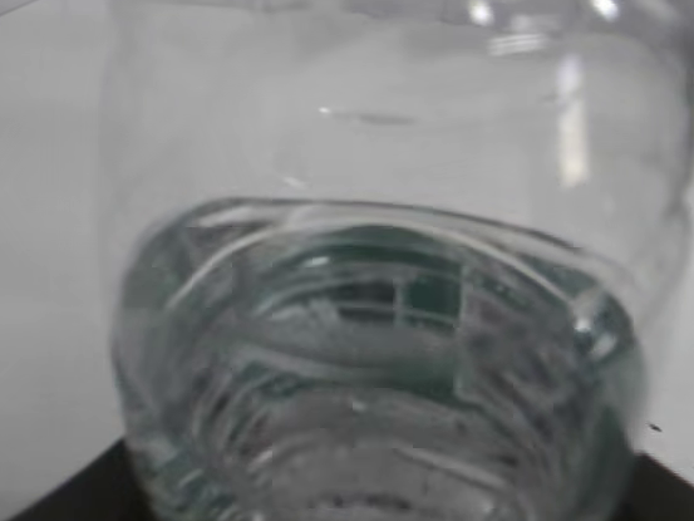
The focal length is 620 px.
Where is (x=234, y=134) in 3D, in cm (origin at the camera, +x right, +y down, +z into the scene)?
(-6.1, -6.8, 33.3)

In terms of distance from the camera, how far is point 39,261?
0.225 metres

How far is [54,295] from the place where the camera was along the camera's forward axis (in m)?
0.210

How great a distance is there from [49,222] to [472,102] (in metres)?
0.259

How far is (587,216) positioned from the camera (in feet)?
0.946

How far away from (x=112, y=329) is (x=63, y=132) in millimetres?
166

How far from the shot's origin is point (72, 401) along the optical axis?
0.173 metres

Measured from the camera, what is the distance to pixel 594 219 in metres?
0.286

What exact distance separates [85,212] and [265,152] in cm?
10.0

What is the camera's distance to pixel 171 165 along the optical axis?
300 millimetres

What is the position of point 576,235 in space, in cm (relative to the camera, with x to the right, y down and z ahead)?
(10.2, -1.1, 27.5)

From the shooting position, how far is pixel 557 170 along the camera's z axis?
0.325 meters

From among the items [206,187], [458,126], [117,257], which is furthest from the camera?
[458,126]

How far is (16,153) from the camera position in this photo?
0.296m

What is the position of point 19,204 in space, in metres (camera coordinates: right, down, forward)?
(-0.135, -0.023, 0.257)

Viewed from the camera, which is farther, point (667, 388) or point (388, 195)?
point (388, 195)

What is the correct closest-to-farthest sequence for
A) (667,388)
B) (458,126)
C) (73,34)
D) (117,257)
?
(667,388)
(117,257)
(458,126)
(73,34)

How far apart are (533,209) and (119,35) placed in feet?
1.116

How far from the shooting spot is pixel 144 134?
1.069 feet

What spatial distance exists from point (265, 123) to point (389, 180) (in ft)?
0.289

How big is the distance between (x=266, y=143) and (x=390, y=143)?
0.069m

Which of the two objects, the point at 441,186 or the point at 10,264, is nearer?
the point at 10,264

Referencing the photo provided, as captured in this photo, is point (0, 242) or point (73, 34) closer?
point (0, 242)
